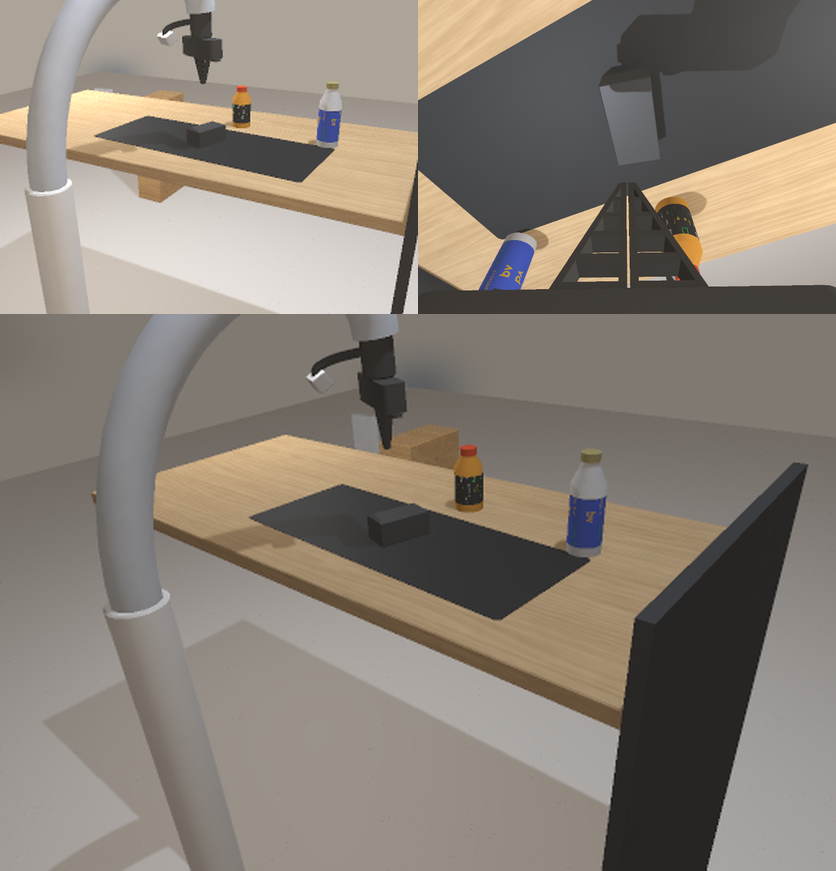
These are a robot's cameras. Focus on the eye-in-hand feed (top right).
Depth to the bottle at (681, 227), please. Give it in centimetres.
30.1 cm

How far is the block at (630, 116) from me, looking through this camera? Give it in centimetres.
23.3 cm

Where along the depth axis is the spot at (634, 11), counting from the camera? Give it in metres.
0.221 m

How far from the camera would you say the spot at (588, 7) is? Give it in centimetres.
21.9 cm

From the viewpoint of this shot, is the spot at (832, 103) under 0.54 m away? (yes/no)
yes

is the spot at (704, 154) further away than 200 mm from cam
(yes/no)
yes

